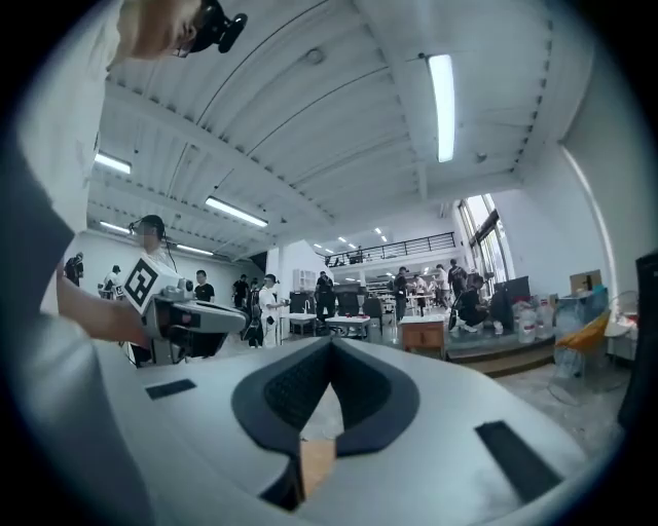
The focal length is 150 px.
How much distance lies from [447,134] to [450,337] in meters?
3.20

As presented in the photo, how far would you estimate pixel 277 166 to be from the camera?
1.93 meters

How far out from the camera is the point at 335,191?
98.48 inches

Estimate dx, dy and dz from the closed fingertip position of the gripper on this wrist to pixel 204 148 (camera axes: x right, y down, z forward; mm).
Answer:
(-1430, -1275, 1133)

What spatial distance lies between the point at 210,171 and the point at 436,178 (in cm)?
354.2

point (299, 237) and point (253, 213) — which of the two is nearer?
point (253, 213)

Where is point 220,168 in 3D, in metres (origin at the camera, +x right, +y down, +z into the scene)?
(-1.583, -1.251, 1.770)

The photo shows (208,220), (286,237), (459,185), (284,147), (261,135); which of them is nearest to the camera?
(261,135)

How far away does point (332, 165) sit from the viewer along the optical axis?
198.0 centimetres

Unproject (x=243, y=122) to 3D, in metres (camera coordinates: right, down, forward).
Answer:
(-0.926, -1.415, 1.198)

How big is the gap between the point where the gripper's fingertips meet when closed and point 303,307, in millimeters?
3753

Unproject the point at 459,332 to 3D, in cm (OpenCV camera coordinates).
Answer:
(258.9, 154.9, 236.0)

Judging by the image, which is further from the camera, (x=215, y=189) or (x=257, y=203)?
(x=257, y=203)

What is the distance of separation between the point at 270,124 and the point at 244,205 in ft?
6.11

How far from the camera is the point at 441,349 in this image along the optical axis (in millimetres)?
1806

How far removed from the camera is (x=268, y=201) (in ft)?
8.89

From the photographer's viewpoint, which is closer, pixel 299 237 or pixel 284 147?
pixel 284 147

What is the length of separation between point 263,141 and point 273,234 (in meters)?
3.01

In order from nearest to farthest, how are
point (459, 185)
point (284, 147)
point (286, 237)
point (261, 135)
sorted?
point (261, 135) → point (284, 147) → point (459, 185) → point (286, 237)

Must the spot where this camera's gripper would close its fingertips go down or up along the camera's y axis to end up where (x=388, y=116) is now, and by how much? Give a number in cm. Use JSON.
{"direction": "up", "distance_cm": 152.1}

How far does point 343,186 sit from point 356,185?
0.21 meters

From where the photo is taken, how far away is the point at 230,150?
57.39 inches

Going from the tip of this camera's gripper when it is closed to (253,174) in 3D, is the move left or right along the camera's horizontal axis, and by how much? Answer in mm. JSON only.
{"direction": "left", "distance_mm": 1040}

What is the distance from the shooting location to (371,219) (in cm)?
297.0

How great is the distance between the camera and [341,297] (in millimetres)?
3291

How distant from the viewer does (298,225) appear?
149.11 inches

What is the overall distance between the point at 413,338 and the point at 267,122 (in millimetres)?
3308
